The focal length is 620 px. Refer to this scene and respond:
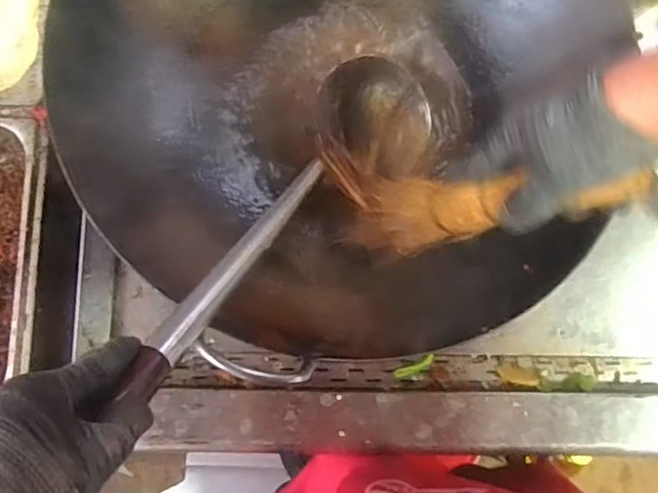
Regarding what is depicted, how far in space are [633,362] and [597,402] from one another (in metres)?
0.080

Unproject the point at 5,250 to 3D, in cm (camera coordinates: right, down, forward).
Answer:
(-37.2, 0.4, 68.3)

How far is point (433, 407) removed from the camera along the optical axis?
2.044 ft

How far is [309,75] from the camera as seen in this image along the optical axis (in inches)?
24.47

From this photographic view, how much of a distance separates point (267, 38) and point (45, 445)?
48.6 centimetres

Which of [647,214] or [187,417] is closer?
[187,417]

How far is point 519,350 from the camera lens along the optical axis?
2.194 ft

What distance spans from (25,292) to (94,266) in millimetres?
82

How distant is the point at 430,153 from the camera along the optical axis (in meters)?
0.617

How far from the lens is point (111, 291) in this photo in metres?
0.627

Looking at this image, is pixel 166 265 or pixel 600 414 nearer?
pixel 166 265

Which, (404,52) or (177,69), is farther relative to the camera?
(404,52)

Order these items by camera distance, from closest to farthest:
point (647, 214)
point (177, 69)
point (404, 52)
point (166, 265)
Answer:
point (166, 265) → point (177, 69) → point (404, 52) → point (647, 214)

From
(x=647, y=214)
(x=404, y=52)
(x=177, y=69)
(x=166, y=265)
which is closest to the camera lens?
(x=166, y=265)

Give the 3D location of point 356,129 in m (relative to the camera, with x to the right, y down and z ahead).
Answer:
(0.026, -0.116, 0.610)

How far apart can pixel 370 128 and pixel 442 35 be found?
0.130 metres

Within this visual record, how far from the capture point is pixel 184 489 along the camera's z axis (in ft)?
4.189

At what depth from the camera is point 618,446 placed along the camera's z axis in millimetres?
635

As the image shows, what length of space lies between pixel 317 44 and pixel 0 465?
0.507 metres

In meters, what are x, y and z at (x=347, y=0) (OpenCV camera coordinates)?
(0.018, -0.260, 0.645)

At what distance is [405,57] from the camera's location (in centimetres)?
62.5

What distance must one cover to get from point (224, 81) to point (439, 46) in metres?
0.225

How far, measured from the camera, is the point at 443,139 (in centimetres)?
61.8
